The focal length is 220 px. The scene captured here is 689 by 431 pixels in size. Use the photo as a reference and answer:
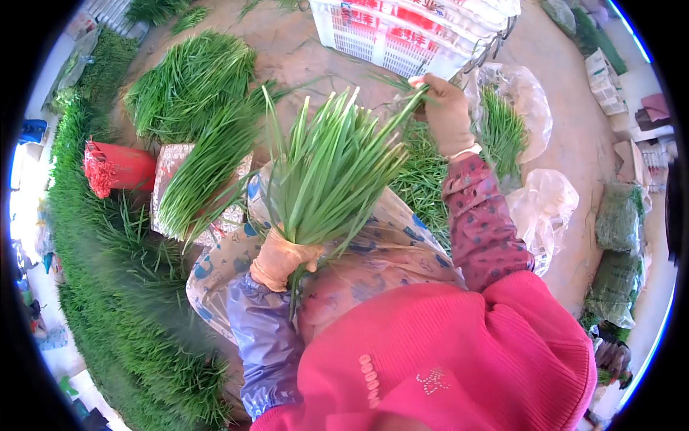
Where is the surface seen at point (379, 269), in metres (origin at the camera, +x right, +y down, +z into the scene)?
(0.050, 0.089, 0.326)

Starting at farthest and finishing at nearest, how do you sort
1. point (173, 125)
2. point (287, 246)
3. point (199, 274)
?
point (173, 125)
point (199, 274)
point (287, 246)

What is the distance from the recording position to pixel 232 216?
0.57 meters

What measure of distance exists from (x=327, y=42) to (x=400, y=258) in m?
0.94

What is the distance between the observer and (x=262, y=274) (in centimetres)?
27.4

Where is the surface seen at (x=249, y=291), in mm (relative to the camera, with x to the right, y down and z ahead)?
(-136, 112, 271)

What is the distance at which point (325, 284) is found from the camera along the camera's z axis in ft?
1.10

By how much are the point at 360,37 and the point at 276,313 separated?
90.4cm

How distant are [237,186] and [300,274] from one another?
0.39 meters

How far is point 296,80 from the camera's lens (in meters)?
0.84

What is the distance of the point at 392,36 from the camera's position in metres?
0.57

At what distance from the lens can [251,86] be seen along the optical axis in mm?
830

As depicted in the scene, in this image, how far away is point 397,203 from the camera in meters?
0.45

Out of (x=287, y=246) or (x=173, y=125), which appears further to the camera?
(x=173, y=125)

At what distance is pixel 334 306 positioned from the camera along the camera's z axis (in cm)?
29.7

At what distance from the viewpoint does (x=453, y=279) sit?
1.061ft

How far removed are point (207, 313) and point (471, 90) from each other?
3.906ft

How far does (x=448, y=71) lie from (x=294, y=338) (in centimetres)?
90.1

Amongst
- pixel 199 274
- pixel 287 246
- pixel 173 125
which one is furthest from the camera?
pixel 173 125

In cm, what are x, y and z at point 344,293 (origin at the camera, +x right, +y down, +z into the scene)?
(-0.4, 12.0, 30.3)

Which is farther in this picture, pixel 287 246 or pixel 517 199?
pixel 517 199

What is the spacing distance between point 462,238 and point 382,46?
75.5cm
